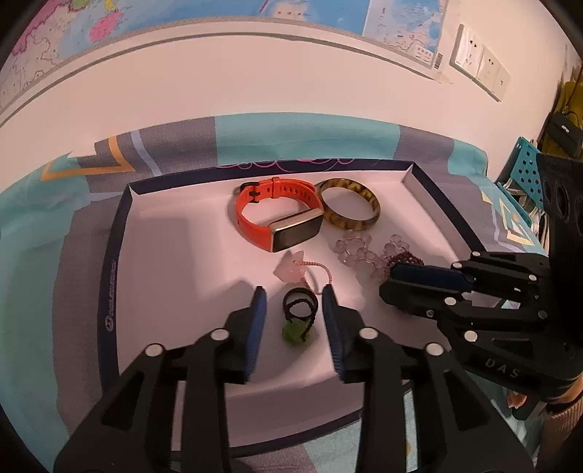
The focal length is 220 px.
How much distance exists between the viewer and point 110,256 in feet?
0.351

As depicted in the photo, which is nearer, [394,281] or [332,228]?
[394,281]

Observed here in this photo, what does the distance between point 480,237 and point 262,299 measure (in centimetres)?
28.0

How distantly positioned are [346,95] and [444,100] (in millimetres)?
205

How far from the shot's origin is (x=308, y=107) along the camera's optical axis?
23.6cm

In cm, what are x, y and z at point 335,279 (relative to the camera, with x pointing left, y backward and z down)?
(-2.9, -15.3, 3.1)

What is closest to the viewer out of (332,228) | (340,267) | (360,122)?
(340,267)

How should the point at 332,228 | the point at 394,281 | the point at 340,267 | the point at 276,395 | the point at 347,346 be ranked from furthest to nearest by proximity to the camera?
1. the point at 332,228
2. the point at 340,267
3. the point at 394,281
4. the point at 276,395
5. the point at 347,346

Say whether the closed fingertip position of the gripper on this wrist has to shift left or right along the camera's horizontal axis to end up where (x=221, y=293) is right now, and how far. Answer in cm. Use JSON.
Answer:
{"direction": "left", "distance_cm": 4.5}

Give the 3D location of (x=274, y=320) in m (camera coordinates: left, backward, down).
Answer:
(0.011, -0.129, 0.052)

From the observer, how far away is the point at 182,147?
201 millimetres

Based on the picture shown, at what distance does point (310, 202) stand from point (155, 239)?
0.130 m

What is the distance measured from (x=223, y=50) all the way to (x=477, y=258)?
286 mm

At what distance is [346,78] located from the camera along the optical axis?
0.709 ft

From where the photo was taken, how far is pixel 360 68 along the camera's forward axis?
0.209 meters

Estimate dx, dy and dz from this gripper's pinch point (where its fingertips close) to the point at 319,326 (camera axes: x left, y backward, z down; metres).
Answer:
(-0.016, 0.001, 0.022)

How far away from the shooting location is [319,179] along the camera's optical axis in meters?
0.207

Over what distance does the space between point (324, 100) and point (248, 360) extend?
270mm

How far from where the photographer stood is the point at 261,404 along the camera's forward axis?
3.75 inches

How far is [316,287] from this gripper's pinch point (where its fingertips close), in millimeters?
23

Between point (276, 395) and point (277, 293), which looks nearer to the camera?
point (276, 395)

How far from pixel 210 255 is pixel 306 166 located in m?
0.114

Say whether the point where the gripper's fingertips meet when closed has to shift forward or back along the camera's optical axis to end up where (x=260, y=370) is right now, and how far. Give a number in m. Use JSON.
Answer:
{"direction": "back", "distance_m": 0.023}

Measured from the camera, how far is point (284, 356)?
11.5 centimetres

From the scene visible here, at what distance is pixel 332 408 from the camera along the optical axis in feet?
0.320

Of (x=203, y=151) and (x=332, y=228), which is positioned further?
(x=203, y=151)

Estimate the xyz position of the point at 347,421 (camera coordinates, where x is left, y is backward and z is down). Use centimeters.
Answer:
(-2.6, -7.5, 8.8)
